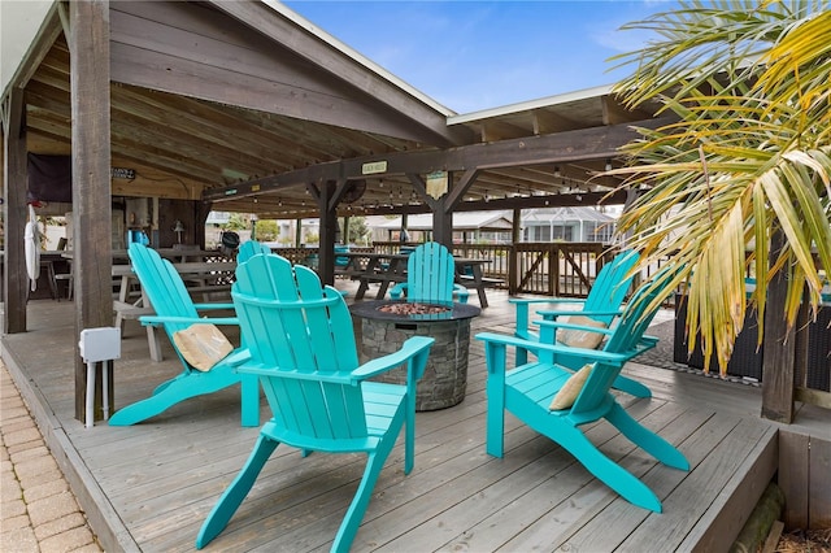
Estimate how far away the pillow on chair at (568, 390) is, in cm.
198.1
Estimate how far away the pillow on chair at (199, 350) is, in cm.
262.1
